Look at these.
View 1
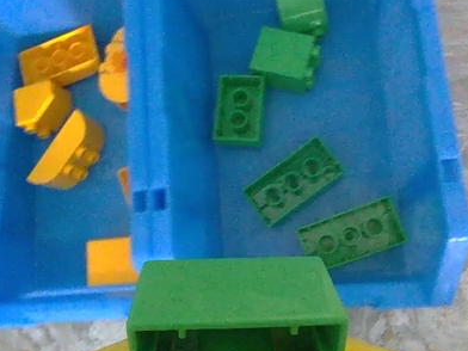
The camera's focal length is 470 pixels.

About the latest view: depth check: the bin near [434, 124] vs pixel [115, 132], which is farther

Pixel [115, 132]

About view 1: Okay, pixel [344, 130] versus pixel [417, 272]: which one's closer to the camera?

Pixel [417, 272]

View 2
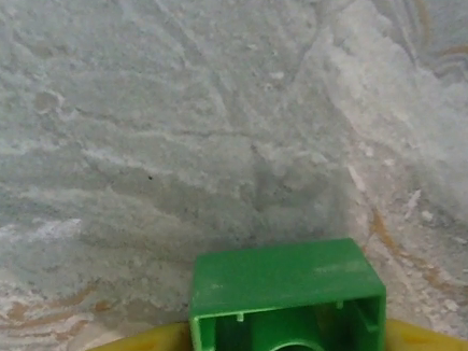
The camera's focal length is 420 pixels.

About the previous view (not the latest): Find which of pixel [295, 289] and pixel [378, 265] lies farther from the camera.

Pixel [378, 265]

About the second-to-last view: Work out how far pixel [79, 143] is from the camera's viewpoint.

About 34.2 cm

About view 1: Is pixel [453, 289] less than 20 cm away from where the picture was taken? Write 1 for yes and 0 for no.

0

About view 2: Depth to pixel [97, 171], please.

About 8.2 cm

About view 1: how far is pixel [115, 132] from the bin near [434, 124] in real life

About 24.2 cm

